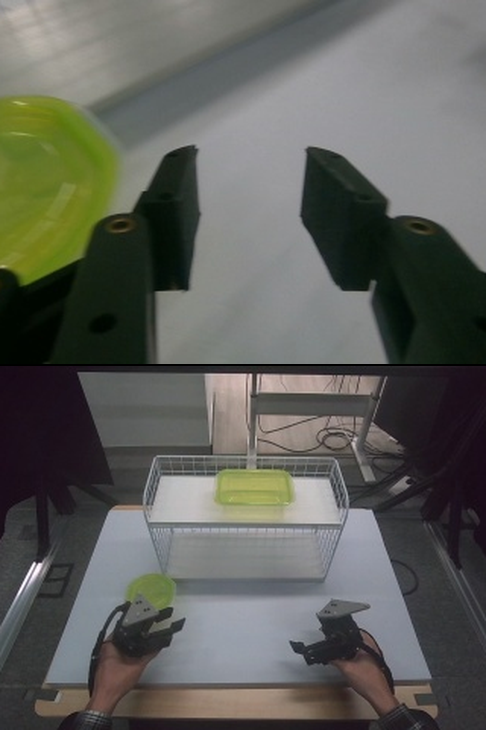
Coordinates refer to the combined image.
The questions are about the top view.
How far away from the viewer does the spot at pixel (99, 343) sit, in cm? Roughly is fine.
5 centimetres
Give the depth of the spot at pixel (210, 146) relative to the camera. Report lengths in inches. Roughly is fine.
9 inches
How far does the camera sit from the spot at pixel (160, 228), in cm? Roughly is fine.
8 centimetres
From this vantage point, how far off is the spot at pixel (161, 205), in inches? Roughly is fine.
3 inches
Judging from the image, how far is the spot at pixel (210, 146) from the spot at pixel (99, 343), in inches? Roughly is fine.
7 inches
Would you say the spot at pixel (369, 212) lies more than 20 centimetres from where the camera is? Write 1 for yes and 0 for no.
0
